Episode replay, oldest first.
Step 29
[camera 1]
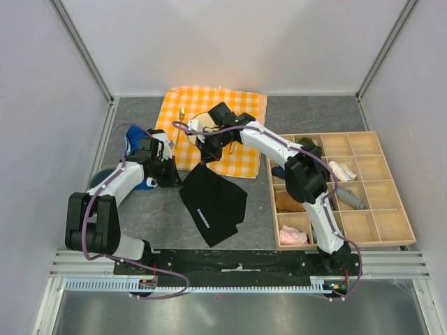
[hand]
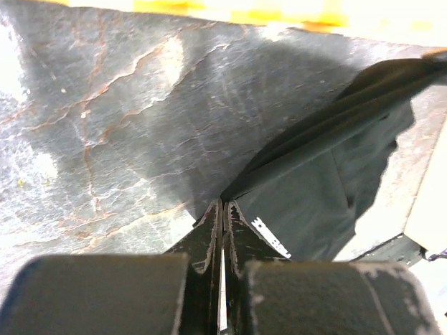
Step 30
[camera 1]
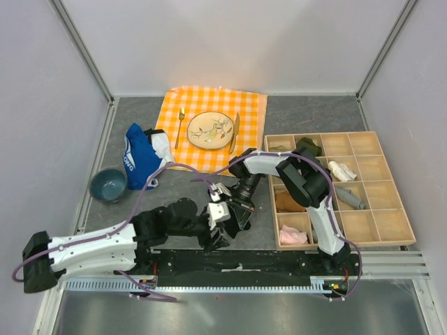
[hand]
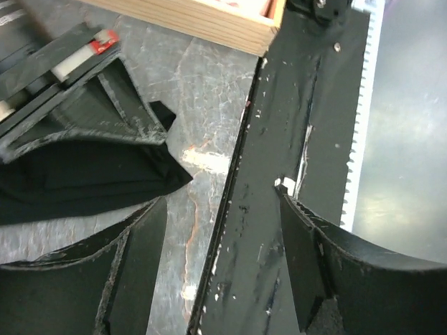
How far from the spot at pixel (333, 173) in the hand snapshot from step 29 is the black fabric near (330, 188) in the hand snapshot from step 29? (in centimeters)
1.7 cm
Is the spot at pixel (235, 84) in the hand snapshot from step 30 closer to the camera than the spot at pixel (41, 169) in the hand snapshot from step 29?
No
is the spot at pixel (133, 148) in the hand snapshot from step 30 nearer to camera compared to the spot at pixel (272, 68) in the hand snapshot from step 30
Yes
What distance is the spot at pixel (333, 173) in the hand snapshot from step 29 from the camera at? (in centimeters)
24.7 cm
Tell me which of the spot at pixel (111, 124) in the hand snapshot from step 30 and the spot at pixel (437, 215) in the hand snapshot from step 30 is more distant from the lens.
The spot at pixel (437, 215) in the hand snapshot from step 30
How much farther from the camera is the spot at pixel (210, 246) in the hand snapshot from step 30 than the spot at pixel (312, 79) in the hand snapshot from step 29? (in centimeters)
5.1 cm
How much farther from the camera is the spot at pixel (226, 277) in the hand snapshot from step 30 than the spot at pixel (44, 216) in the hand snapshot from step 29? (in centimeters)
9.3 cm
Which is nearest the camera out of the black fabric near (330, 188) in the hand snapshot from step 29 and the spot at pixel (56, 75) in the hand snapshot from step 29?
The spot at pixel (56, 75) in the hand snapshot from step 29
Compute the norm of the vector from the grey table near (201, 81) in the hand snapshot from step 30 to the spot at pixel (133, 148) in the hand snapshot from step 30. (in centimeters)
9.4 cm
